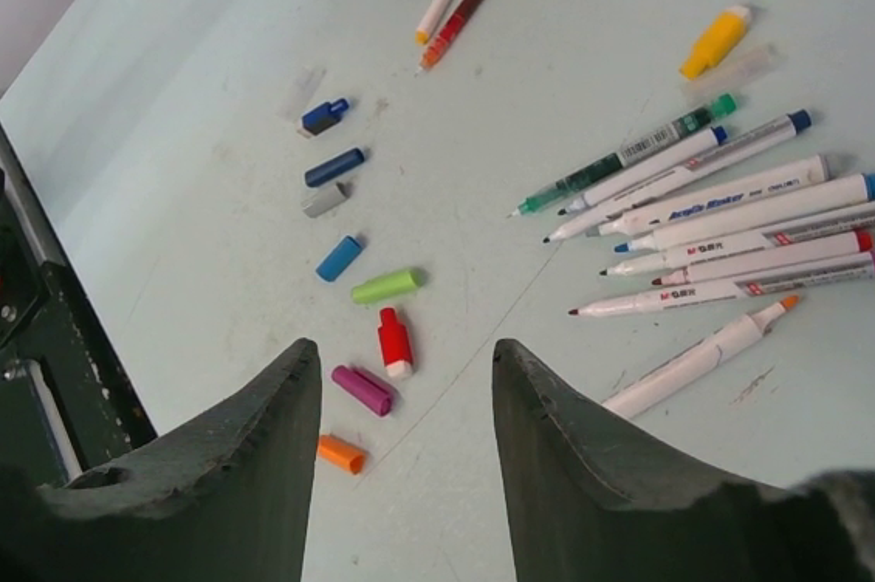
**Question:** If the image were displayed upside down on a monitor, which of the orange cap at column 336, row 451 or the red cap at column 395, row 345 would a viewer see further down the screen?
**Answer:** the red cap

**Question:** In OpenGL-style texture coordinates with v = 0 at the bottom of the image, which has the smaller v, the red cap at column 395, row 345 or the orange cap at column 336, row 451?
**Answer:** the orange cap

